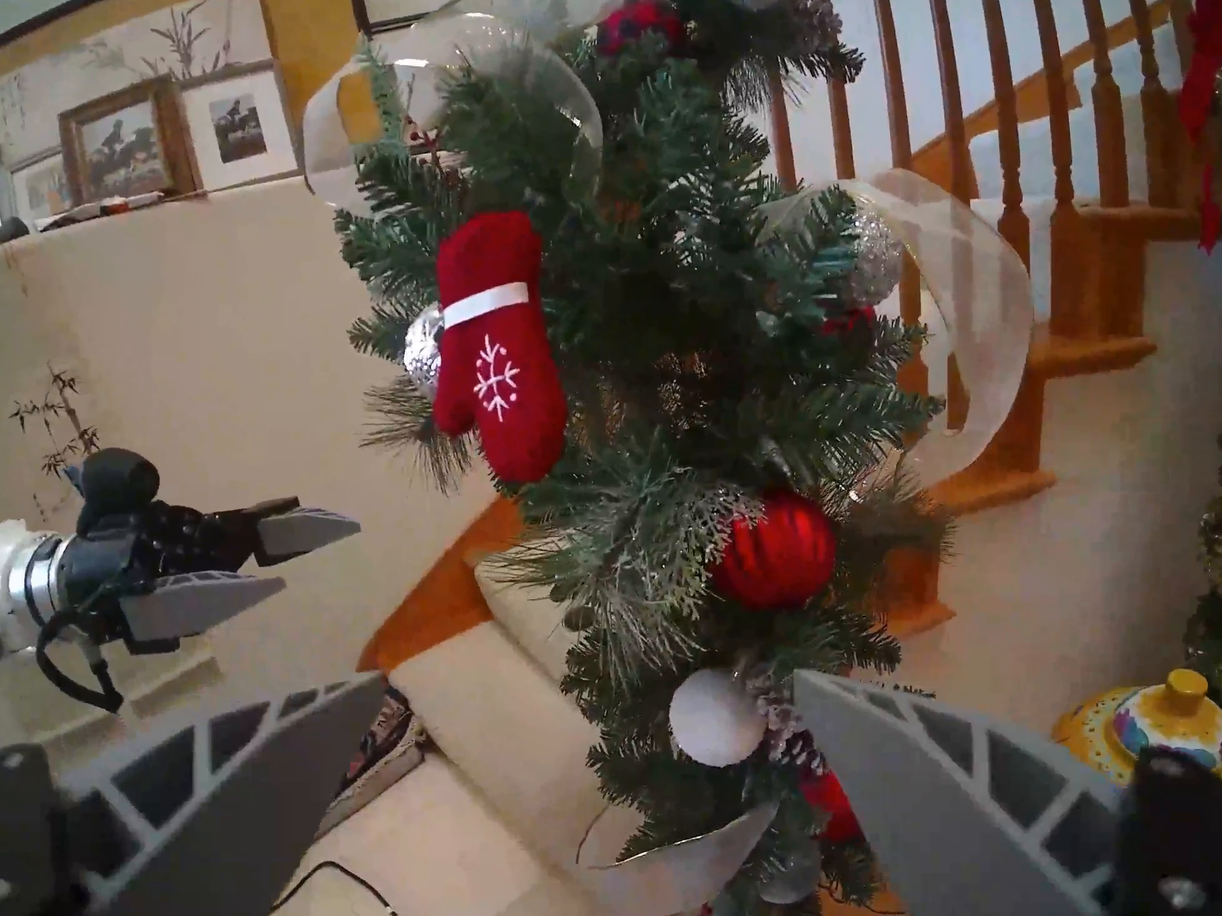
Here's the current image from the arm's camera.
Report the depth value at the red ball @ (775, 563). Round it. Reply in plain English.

In camera coordinates, the red ball @ (775, 563) has a depth of 0.34 metres.

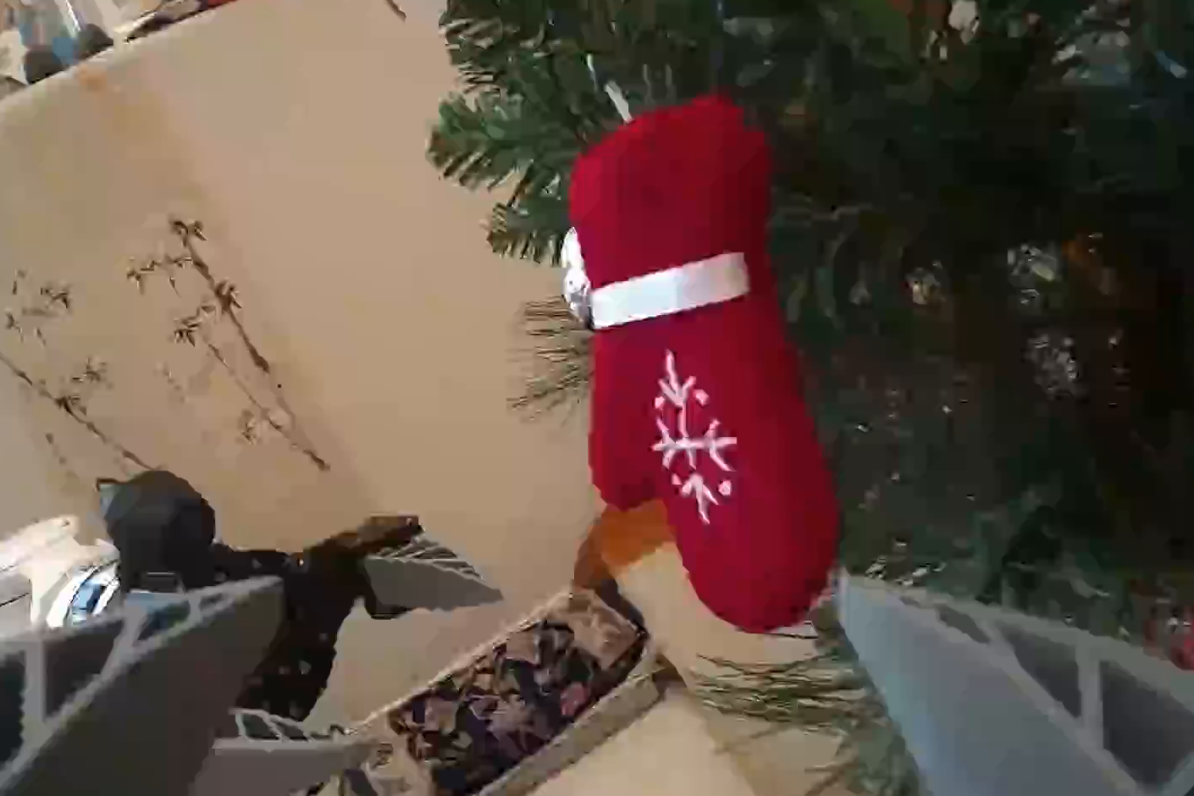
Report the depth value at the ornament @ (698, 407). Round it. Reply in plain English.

In camera coordinates, the ornament @ (698, 407) has a depth of 0.19 metres.

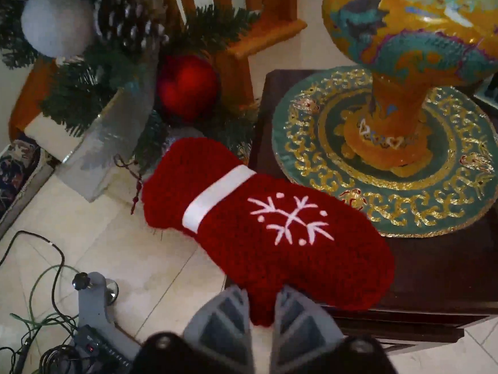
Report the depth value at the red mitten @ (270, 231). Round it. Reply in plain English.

In camera coordinates, the red mitten @ (270, 231) has a depth of 0.11 metres.

